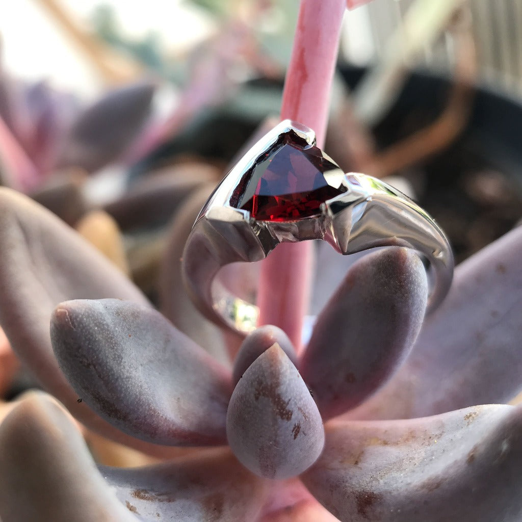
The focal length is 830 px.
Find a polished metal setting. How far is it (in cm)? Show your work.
Pixel: (332, 224)
Endpoints: (186, 247), (431, 218)
Apparent size = √((431 − 186)² + (247 − 218)²) = 247 px
Real size ≈ 2.0 cm
Depth = focal length × real size ÷ apparent size = 830 × 2.0 ÷ 247 = 6.7 cm
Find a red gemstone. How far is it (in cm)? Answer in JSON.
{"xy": [286, 182], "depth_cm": 6.4}
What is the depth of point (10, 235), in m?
0.076
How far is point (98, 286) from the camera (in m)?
0.083
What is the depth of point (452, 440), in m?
0.067
